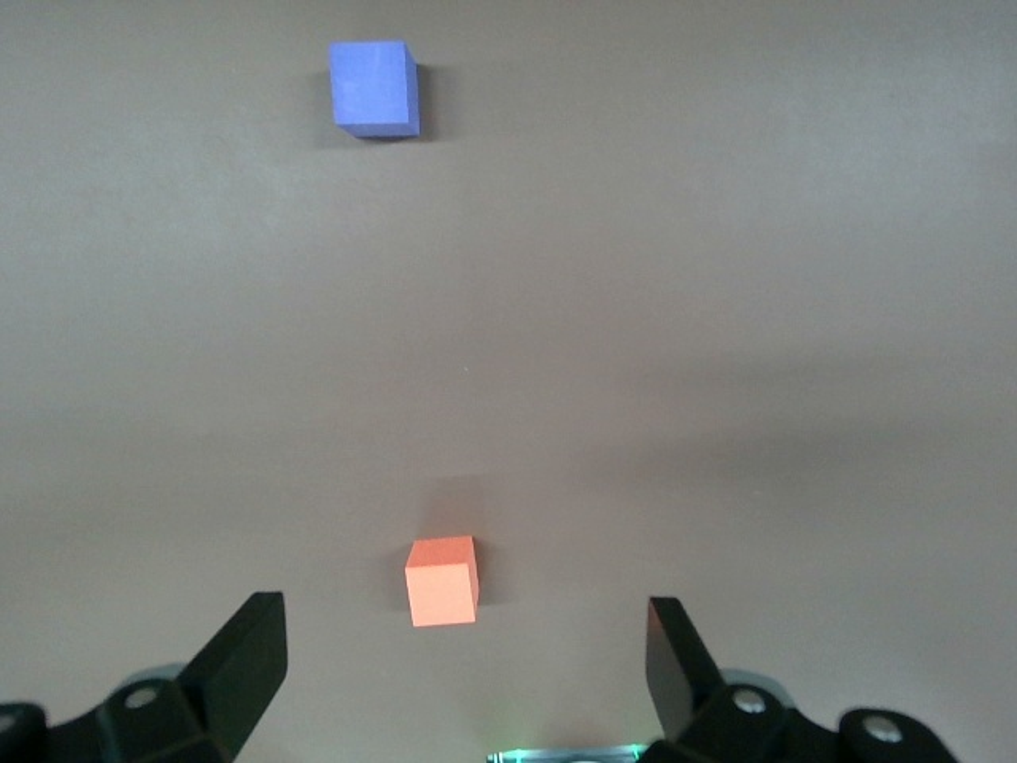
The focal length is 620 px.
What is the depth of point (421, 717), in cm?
68.5
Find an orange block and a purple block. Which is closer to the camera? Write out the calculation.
Orange block: pixel (442, 580), depth ≈ 58.2 cm
Purple block: pixel (374, 88), depth ≈ 47.9 cm
Depths: 47.9 < 58.2
Answer: purple block
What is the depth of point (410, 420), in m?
0.604
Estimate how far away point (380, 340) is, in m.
0.586
